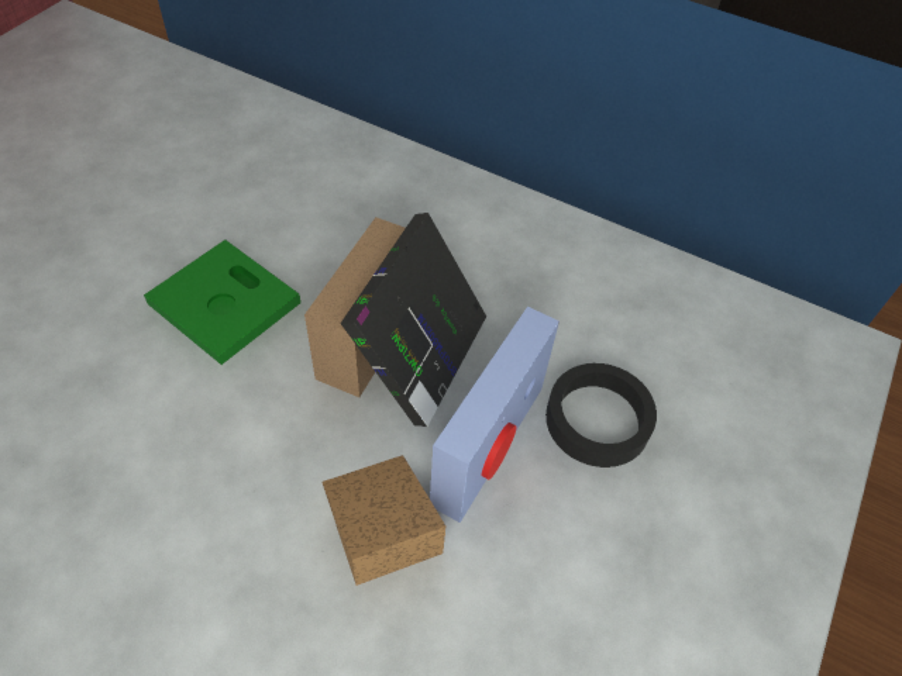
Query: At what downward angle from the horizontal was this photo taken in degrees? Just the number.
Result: 53
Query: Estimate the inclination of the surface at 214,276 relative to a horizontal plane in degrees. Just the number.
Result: 0
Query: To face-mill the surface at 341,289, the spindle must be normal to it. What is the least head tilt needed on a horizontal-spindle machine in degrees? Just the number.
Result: 90
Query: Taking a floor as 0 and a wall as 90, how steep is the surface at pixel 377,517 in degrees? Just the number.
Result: 30
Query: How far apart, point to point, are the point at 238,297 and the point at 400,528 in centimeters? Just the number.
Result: 30.9
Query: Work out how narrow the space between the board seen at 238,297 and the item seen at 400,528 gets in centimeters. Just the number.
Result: 16.1
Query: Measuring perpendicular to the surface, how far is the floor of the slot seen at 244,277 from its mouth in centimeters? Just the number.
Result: 1.2
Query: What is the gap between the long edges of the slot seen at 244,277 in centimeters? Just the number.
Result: 1.6
